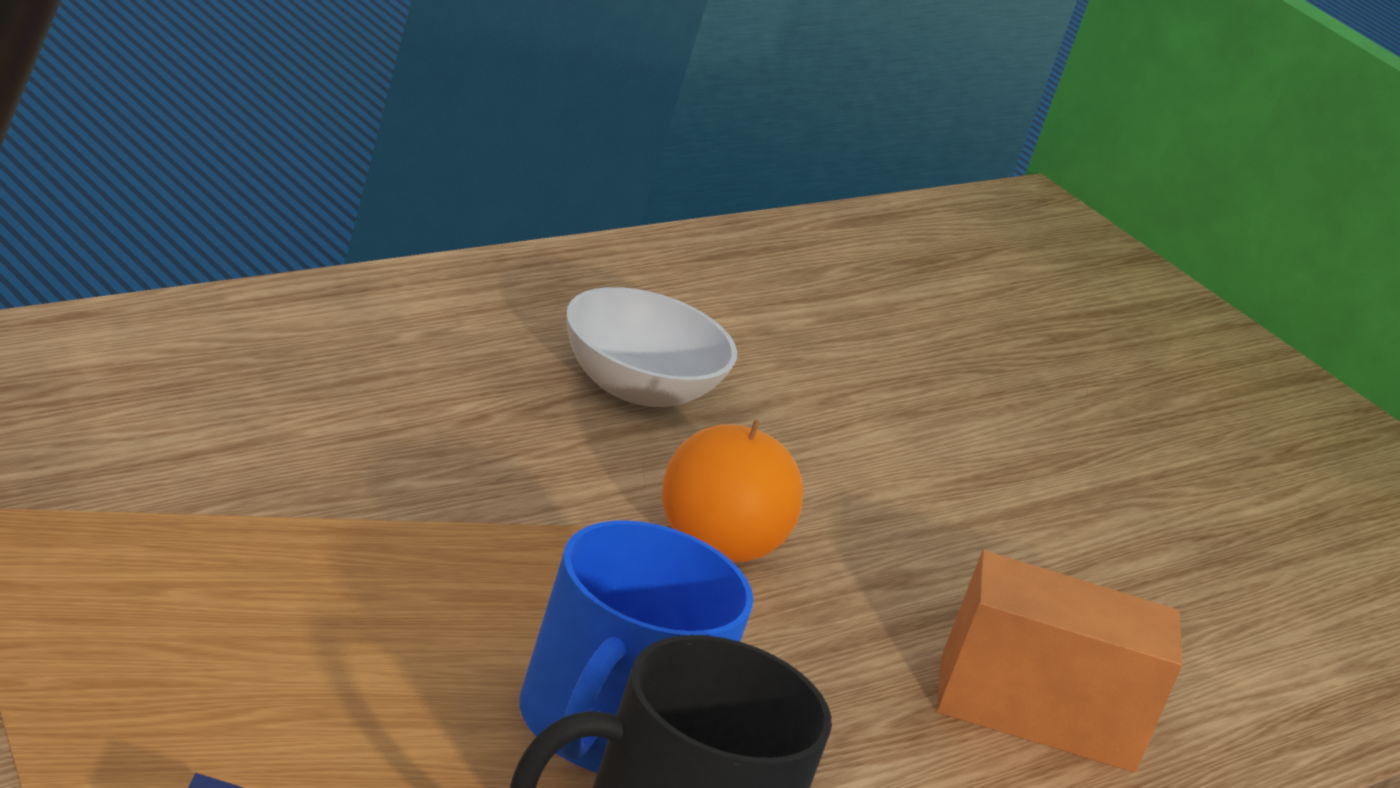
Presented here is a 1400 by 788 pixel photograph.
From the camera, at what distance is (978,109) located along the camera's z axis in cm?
288.4

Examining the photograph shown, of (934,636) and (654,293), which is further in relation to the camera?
(654,293)

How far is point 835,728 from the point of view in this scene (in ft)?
4.538

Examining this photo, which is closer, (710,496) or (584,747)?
(584,747)

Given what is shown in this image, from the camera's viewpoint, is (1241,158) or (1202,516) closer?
(1202,516)

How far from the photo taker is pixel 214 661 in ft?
4.244

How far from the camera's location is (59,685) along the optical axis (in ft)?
4.099

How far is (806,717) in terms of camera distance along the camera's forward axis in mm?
1209

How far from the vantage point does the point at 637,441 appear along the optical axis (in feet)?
5.118

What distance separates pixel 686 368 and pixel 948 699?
0.952ft

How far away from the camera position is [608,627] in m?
1.271

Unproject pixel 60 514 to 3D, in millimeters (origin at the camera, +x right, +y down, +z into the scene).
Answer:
(-286, 54, 1356)

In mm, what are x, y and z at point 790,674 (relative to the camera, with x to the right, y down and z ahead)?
(36, 112, 1214)

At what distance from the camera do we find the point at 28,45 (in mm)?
1139

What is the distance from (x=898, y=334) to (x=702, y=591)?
44.3 centimetres

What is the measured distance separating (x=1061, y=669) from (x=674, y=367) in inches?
12.73

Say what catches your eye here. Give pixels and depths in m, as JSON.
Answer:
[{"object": "block", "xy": [1060, 661], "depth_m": 1.398}, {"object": "mug", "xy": [609, 641], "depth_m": 1.265}]

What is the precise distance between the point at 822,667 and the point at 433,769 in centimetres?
23.0
